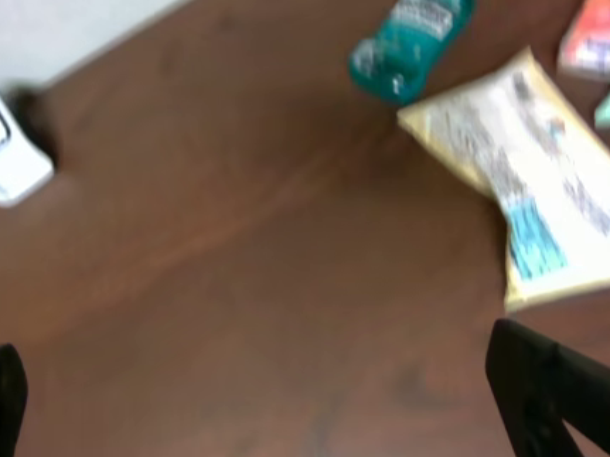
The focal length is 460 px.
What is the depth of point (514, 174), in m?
0.370
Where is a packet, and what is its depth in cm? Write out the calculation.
Position in the image: (595, 236)
Edges: (485, 76), (607, 287)
Apparent size = √((607 − 485)² + (287 − 76)²) = 244 px
Real size ≈ 19.5 cm
Depth = focal length × real size ÷ apparent size = 460 × 19.5 ÷ 244 = 36.8 cm
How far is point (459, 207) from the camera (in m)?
0.410
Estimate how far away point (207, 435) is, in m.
0.412
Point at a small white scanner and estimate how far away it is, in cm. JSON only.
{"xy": [4, 163], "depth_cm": 53.1}
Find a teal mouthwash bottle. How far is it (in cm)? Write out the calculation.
Position in the image: (394, 60)
Edges: (396, 2), (452, 40)
Apparent size = √((452 − 396)² + (40 − 2)²) = 68 px
Real size ≈ 6.9 cm
Depth = focal length × real size ÷ apparent size = 460 × 6.9 ÷ 68 = 46.7 cm
